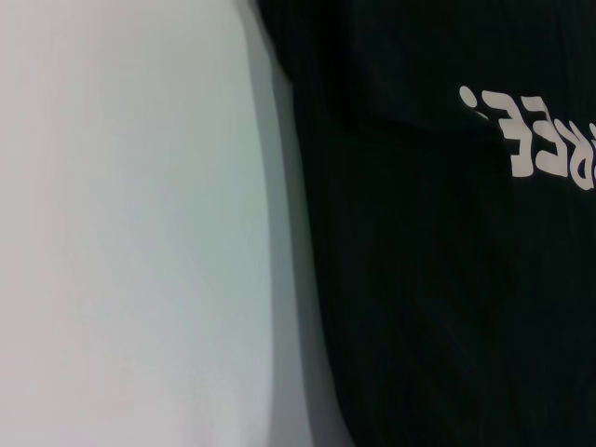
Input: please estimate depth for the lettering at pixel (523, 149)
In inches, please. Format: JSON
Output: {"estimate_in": 13.0}
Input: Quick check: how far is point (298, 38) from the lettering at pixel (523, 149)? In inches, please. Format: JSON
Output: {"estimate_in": 6.4}
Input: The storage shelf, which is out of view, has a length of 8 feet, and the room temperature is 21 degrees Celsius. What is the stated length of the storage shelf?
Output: The stated length of the storage shelf is 8 feet.
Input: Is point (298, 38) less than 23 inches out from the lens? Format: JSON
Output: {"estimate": true}
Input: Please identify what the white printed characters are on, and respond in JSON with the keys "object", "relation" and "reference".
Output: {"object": "white printed characters", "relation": "on", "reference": "dark fabric"}
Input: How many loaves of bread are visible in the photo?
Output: None are visible.
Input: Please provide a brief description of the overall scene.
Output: A dark piece of fabric, resembling a garment, lies on a plain, pale surface. Part of some white printed lettering is visible on the fabric and runs out of view at the right edge of the photo.
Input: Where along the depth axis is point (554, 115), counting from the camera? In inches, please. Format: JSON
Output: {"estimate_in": 14.7}
